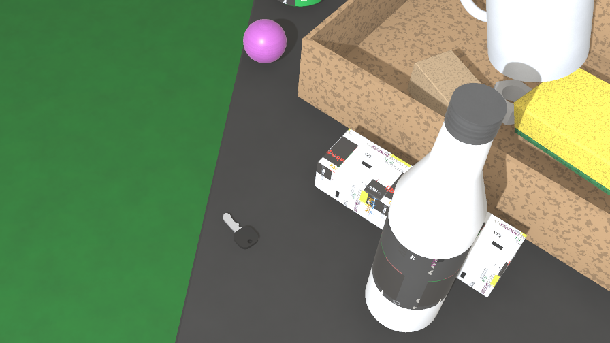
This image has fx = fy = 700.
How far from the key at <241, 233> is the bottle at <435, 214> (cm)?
20.8cm

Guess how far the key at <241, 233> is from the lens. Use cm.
58.3cm

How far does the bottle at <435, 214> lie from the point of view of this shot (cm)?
42.3cm

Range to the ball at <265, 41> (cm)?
67.2cm

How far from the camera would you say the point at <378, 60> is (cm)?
71.4cm

